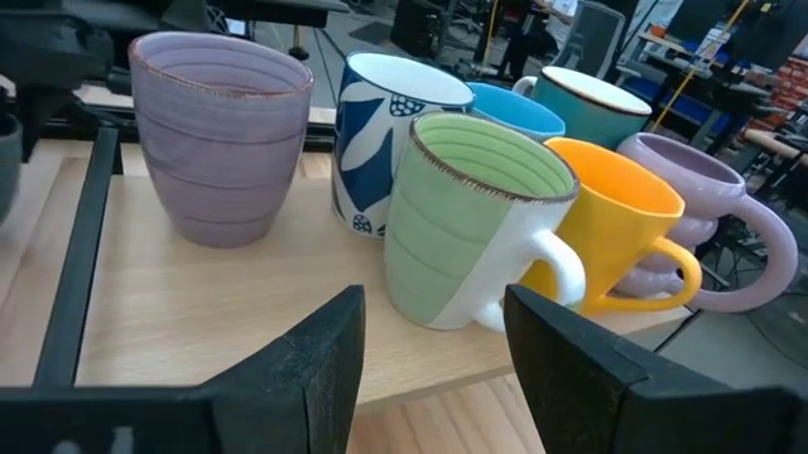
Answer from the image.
Suppose someone nudged the blue mug at (x=503, y=106) closer to the gripper. In the camera's view, would it shift right or left? Answer: left
Were this image turned on its side clockwise, would the lilac mug at (x=711, y=187) be shown above or below the blue mug at (x=503, y=106)? Answer: below
To close up the packing gap between the gripper and the lilac mug at (x=711, y=187), which direction should the lilac mug at (x=711, y=187) be pushed, as seen from the camera, right or left? Answer: left
With y measured upward from the image's bottom edge, which of the blue mug at (x=503, y=106) or the lilac mug at (x=711, y=187) comes first when sorting by y ascending? Answer: the lilac mug
In a coordinate system for this image where y increases upward, would the blue mug at (x=503, y=106) get a higher y value than the lilac mug at (x=711, y=187)? Answer: yes
